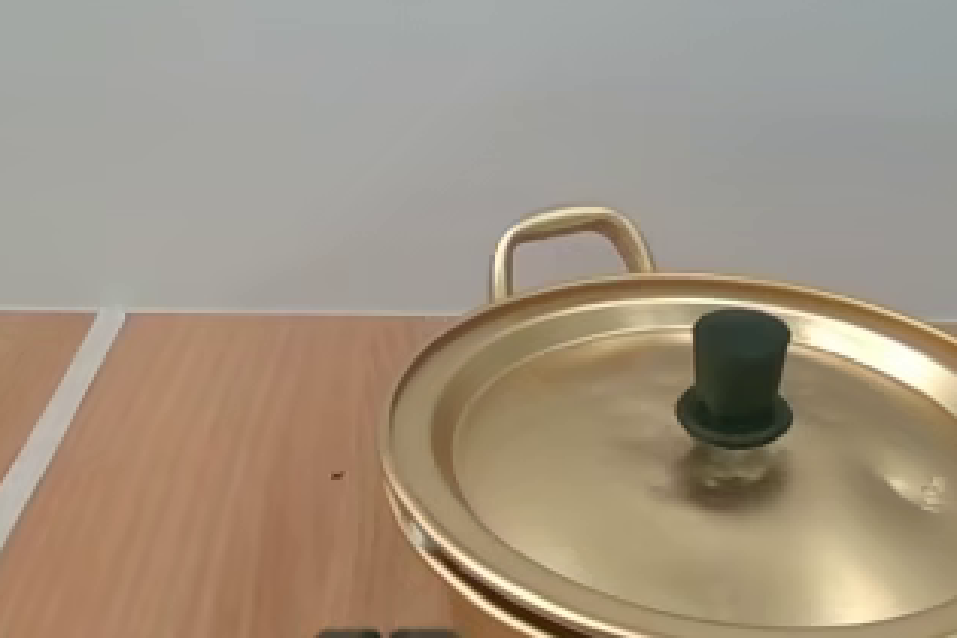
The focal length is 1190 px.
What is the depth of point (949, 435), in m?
0.299
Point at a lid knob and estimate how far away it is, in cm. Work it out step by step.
Position in the image: (733, 408)
Edge pixels: (735, 311), (735, 448)
Size in the image = 448 - 311 = 137 px
Actual size ≈ 3.2 cm
Depth = focal length · actual size / size in the image = 1190 · 3.2 / 137 = 27.8 cm
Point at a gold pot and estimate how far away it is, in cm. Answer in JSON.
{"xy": [748, 524], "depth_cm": 25.7}
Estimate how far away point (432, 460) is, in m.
0.279
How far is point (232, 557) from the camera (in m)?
0.360
